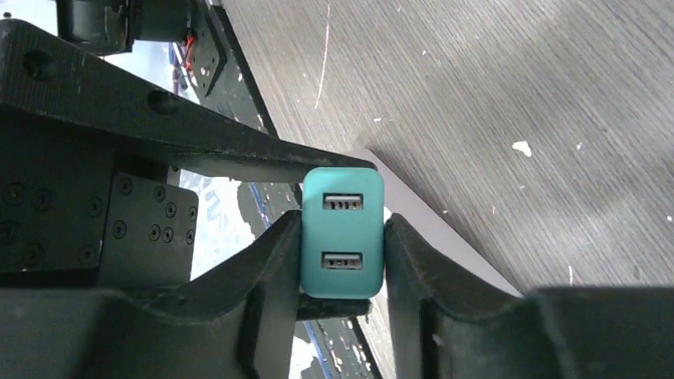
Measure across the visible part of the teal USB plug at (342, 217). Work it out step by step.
Physical span ≈ 3.9 cm
Edge pixels: (342, 168), (342, 298)
Span in pixels = 298 - 168 = 130 px
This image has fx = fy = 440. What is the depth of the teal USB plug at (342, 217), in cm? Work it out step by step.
Distance = focal length * physical span / span in pixels = 440 * 3.9 / 130 = 13.2 cm
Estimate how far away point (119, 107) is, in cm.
12.0
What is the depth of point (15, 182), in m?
0.11
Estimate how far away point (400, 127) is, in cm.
27.8
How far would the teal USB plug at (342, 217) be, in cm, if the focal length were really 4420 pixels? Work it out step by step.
Distance = focal length * physical span / span in pixels = 4420 * 3.9 / 130 = 132.6 cm
